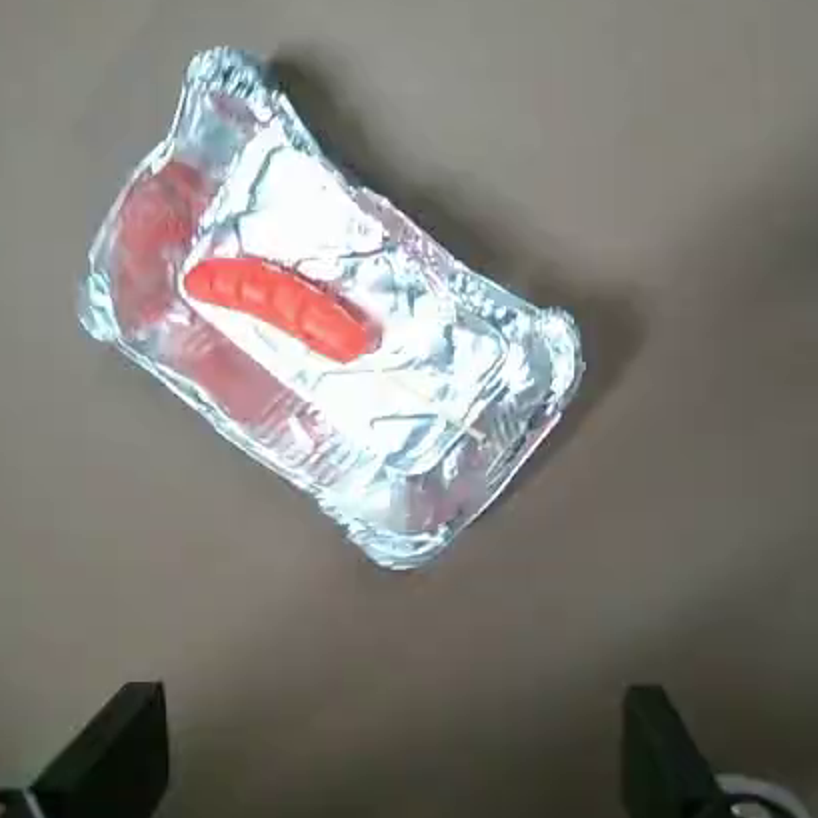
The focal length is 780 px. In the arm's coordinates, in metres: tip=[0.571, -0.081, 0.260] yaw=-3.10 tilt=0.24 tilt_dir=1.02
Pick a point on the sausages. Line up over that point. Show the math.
Sausages: at (275, 309)
Where the gripper would land: (498, 390)
Gap right in the picture ≈ -0.118 m
Gap up in the picture ≈ 0.038 m
Picture right, in the arm's axes = (cos(yaw), sin(yaw)) = (cos(-3.10), sin(-3.10)) = (-0.999, -0.042)
Picture up, in the arm's axes = (-sin(yaw), cos(yaw)) = (0.042, -0.999)
Move = gap right × picture right + gap up × picture up = -0.118 × (-0.999, -0.042) + 0.038 × (0.042, -0.999) = (0.119, -0.033) m
New position = tip + move = (0.571, -0.081) + (0.119, -0.033) = (0.690, -0.114) m
Length of the move = √(0.119² + (-0.033)²) = 0.123 m
Lined up before moving (within 0.02 m)? 0.123 ≥ 0.02, so no
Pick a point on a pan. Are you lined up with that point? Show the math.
Pan: at (459, 383)
Where the gripper would land: (498, 390)
Gap right in the picture ≈ -0.021 m
Gap up in the picture ≈ 0.001 m
Picture right, in the arm's axes = (cos(yaw), sin(yaw)) = (cos(-3.10), sin(-3.10)) = (-0.999, -0.042)
Picture up, in the arm's axes = (-sin(yaw), cos(yaw)) = (0.042, -0.999)
Move = gap right × picture right + gap up × picture up = -0.021 × (-0.999, -0.042) + 0.001 × (0.042, -0.999) = (0.021, 0.000) m
New position = tip + move = (0.571, -0.081) + (0.021, 0.000) = (0.592, -0.081) m
Length of the move = √(0.021² + 0.000²) = 0.021 m
Lined up (within 0.02 m)? 0.021 ≥ 0.02, so no
